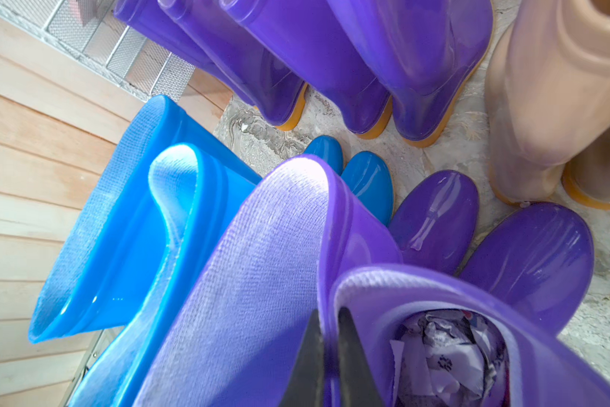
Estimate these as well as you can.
How far does the hand have to reach forward to get level with the purple rain boot at (418, 29)?
Options: 0.302 metres | 0.493 metres | 0.185 metres
=> 0.185 metres
How far from the tips of my gripper is the beige boot at (596, 35)?
Options: 0.220 metres | 0.134 metres
=> 0.134 metres
Compute the x-y correction (gripper frame, no approach) needed to point the gripper at the purple rain boot at (418, 29).
Options: left by 0.073 metres and up by 0.102 metres | right by 0.073 metres and up by 0.102 metres | left by 0.073 metres and down by 0.102 metres | right by 0.073 metres and down by 0.102 metres
=> right by 0.073 metres and up by 0.102 metres
